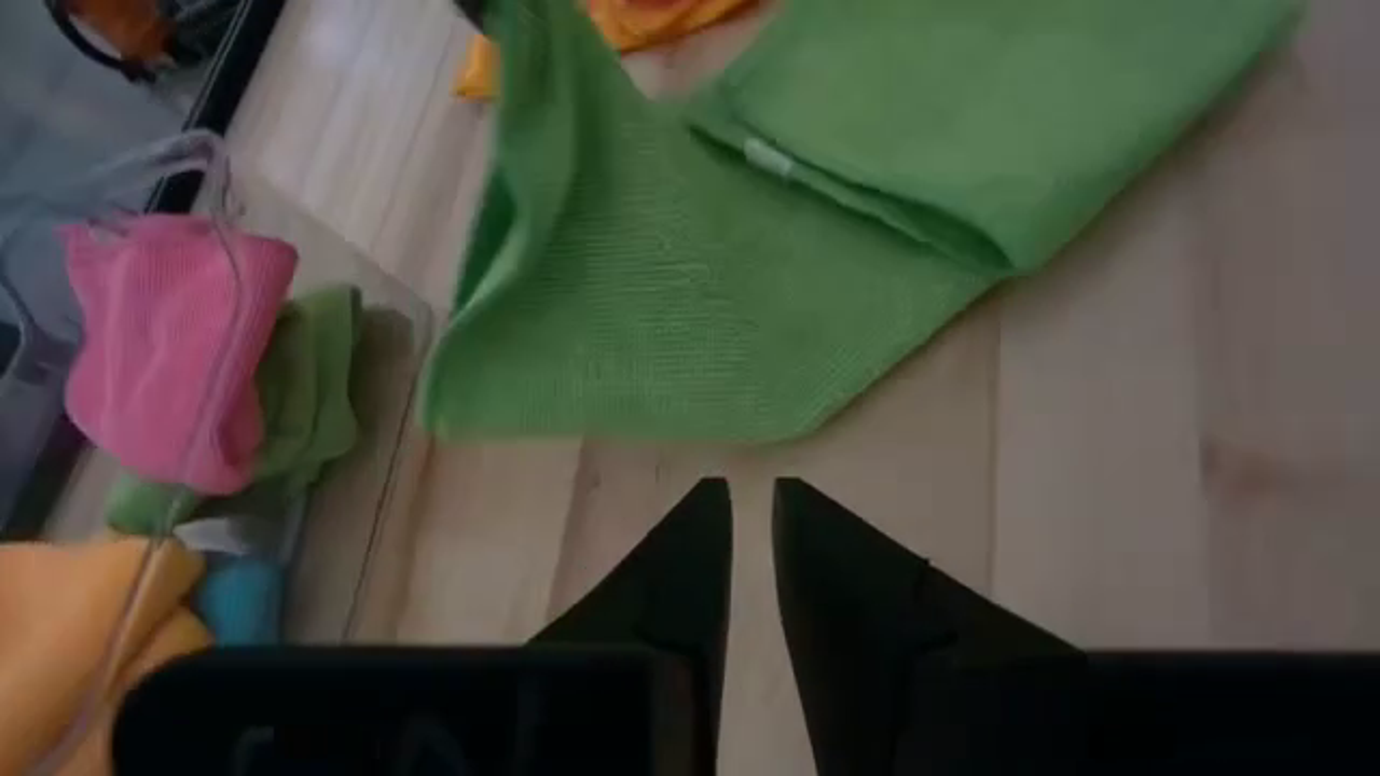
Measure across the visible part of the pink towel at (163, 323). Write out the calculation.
True span ≈ 10.0 cm
Opposite edges: (135, 470), (184, 216)
Span in the image = √((184 - 135)² + (470 - 216)²) = 259 px
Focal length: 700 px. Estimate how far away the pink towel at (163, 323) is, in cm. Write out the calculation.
Distance = focal length · true span / span in the image = 700 · 10.0 / 259 = 27.0 cm
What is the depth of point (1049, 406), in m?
0.194
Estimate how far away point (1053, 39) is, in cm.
22.6
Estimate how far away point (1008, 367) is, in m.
0.203
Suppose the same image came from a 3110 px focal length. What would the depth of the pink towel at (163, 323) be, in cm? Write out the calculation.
Distance = focal length · true span / span in the image = 3110 · 10.0 / 259 = 120.1 cm
